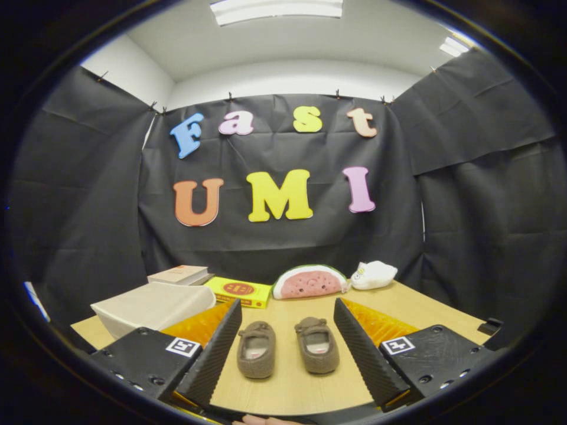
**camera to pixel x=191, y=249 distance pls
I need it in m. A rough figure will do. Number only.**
1.03

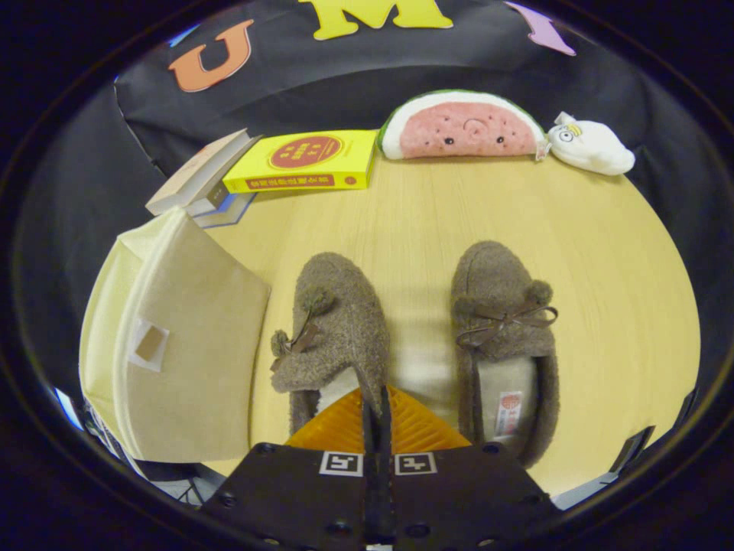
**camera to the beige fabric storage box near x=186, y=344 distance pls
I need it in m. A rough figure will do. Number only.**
0.16

